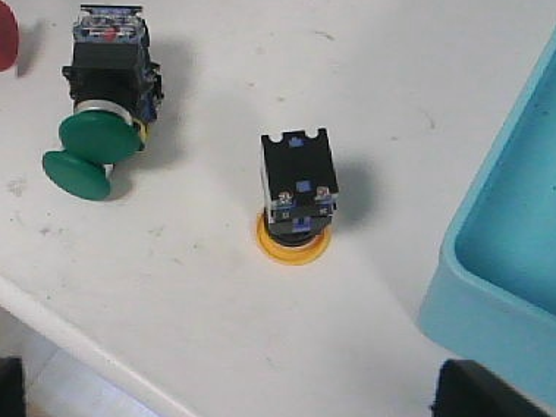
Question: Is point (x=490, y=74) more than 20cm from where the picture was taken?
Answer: Yep.

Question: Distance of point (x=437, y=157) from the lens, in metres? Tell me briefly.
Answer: In this image, the depth of point (x=437, y=157) is roughly 0.40m.

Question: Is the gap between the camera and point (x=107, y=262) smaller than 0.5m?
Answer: Yep.

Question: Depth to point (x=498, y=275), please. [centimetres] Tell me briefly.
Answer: In this image, the depth of point (x=498, y=275) is roughly 37cm.

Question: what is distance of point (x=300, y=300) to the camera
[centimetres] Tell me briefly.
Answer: Along the camera's viewing axis, point (x=300, y=300) is 36cm out.

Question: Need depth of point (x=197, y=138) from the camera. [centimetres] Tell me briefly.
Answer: The camera sees point (x=197, y=138) at a depth of 40cm.

